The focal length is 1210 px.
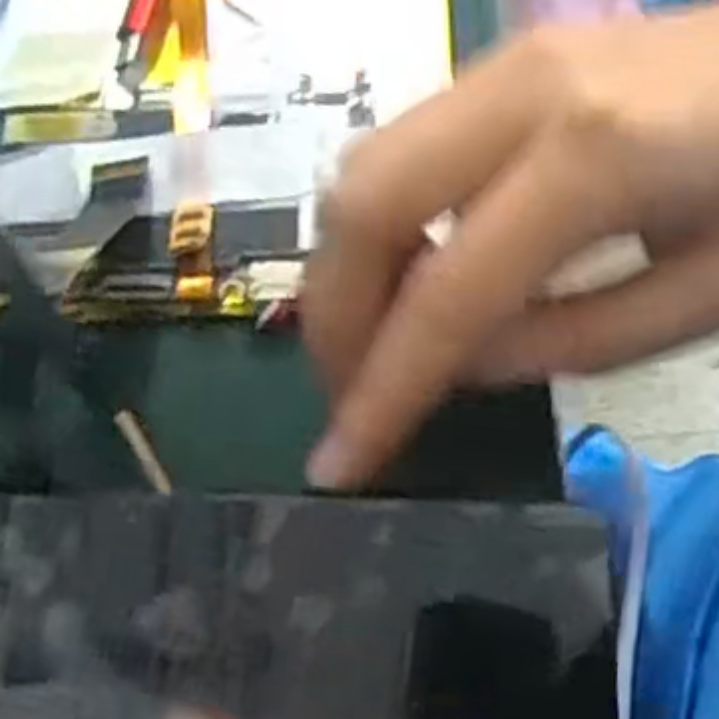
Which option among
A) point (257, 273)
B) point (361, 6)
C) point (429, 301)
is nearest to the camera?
point (429, 301)

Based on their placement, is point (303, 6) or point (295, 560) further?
point (303, 6)

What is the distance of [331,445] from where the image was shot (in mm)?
221

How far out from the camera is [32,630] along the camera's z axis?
0.700 ft

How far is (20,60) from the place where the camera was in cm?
29.0

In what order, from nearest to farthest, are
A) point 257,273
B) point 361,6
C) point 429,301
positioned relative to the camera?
point 429,301, point 257,273, point 361,6

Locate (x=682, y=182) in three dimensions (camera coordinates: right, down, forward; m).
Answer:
(0.054, -0.030, 0.201)

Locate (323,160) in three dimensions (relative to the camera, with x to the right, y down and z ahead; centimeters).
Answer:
(-0.8, -4.5, 26.8)

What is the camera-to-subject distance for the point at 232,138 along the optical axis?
0.27m

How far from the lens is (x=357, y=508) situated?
21.7cm

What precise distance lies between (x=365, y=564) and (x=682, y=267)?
0.08m

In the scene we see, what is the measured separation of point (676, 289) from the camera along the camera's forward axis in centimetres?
21.2

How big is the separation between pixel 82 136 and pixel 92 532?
0.10 meters

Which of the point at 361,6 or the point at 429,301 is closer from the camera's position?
the point at 429,301

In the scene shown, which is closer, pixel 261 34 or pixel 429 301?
pixel 429 301

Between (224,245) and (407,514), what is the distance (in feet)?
0.26

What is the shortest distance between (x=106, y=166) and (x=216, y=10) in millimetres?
49

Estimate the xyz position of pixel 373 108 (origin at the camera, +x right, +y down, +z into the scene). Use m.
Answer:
(0.003, -0.058, 0.276)

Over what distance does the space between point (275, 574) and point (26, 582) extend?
0.04m

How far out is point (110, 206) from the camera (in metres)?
0.27

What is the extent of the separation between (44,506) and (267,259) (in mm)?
72

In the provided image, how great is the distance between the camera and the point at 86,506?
0.723 feet

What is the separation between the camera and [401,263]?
0.21 metres
